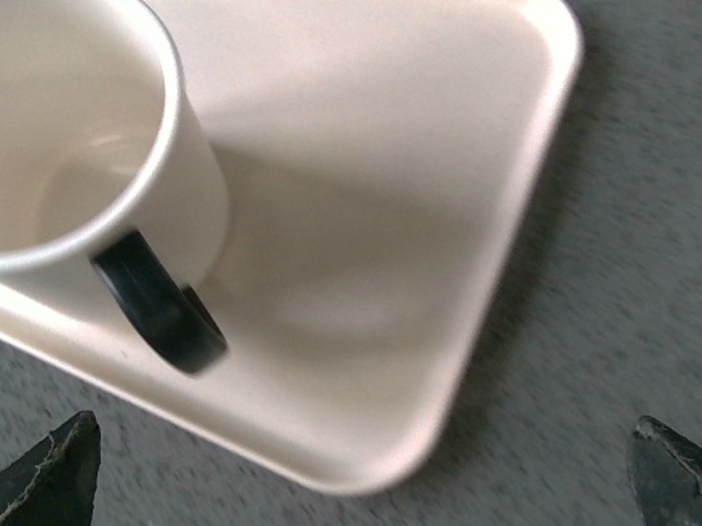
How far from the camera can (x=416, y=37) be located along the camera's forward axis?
28.1cm

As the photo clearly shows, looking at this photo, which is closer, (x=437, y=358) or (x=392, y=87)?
(x=437, y=358)

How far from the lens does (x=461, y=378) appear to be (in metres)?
0.229

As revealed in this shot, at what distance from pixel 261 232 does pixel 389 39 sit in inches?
4.09

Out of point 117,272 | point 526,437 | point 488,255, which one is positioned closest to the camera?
point 117,272

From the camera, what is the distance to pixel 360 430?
0.736 feet

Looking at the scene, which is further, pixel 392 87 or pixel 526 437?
pixel 392 87

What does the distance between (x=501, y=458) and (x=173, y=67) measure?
165mm

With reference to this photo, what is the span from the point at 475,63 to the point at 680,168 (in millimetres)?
92

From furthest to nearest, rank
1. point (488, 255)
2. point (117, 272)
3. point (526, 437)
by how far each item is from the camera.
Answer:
1. point (488, 255)
2. point (526, 437)
3. point (117, 272)

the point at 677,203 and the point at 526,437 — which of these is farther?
the point at 677,203

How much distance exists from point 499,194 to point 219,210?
0.356ft

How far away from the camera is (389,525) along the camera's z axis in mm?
215

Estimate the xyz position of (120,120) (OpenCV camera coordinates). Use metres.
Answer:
(-0.096, -0.059, 0.261)

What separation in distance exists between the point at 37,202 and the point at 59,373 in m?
0.073

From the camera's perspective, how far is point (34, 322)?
241mm

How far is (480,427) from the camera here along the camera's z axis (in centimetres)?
22.5

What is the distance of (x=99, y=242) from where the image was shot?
6.44 inches

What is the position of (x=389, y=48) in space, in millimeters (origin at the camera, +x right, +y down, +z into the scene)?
(16, -92, 280)

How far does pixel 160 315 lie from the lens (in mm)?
172

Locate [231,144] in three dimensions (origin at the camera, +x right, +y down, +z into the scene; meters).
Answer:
(-0.050, -0.049, 0.266)

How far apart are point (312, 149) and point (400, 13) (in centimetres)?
7.6

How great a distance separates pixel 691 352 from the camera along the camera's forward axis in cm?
23.2
